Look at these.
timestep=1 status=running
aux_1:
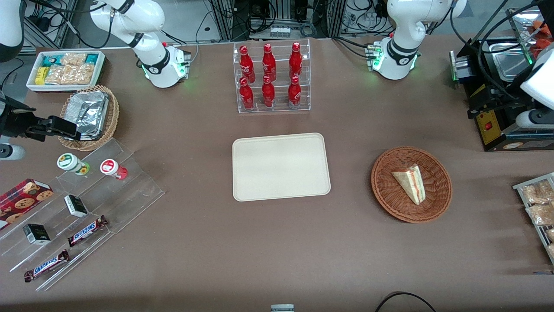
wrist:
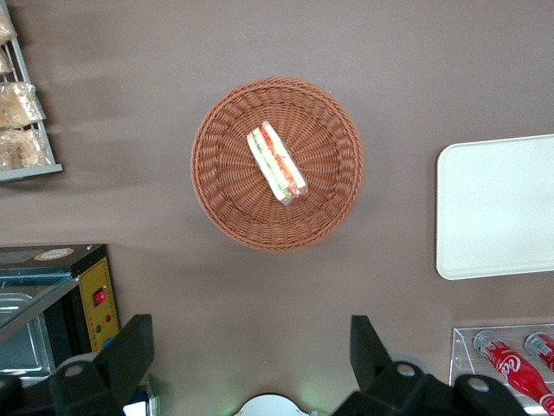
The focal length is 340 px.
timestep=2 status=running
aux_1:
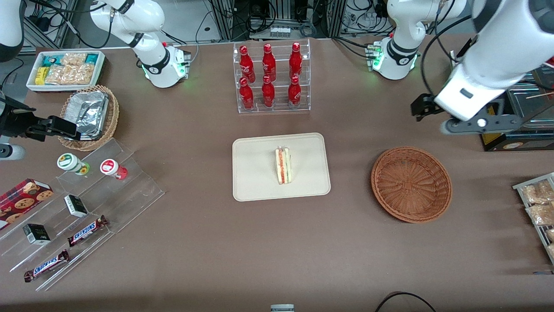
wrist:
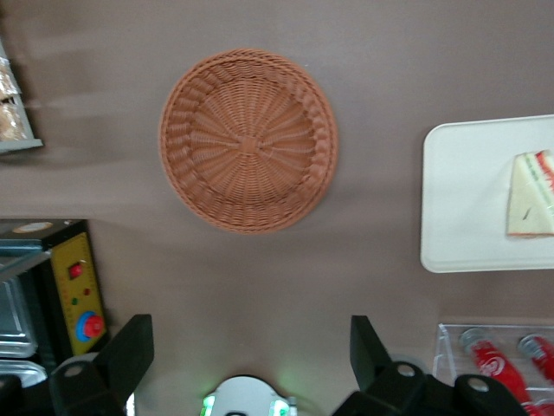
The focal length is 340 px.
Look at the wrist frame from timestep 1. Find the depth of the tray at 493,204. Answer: 63.3 cm
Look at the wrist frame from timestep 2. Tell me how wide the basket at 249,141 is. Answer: 29.0 cm
